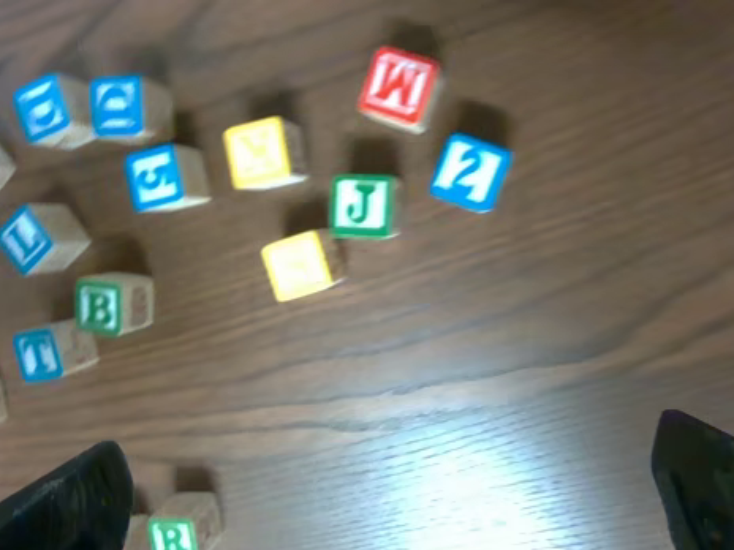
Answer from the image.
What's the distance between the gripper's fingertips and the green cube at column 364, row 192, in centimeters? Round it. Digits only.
17
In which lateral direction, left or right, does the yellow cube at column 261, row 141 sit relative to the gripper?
left
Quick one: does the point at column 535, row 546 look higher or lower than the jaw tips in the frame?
Lower.
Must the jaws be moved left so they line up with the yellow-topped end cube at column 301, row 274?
Yep.
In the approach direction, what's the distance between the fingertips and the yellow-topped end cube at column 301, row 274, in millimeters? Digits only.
168
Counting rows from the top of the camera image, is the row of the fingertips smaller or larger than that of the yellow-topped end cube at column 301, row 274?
Larger.
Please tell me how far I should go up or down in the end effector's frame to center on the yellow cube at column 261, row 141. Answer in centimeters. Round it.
up by 3
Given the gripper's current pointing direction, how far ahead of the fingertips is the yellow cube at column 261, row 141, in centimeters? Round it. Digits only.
19
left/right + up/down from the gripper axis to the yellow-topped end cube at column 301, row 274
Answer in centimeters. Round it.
left by 4, then down by 3
